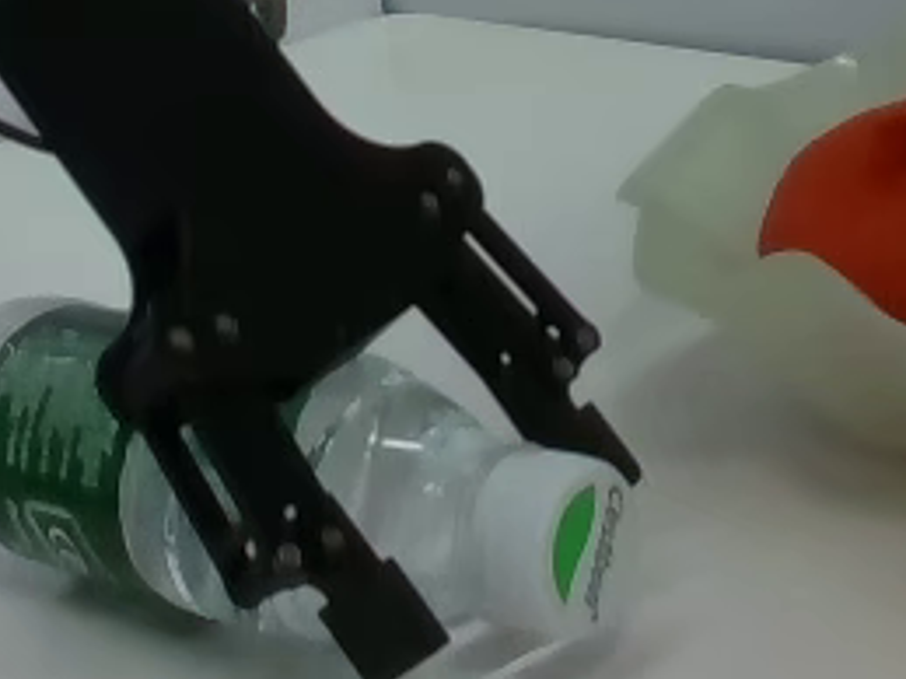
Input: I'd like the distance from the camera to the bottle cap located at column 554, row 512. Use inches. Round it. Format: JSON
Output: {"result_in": 15}
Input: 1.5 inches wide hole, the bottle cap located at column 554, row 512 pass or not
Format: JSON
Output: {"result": true}
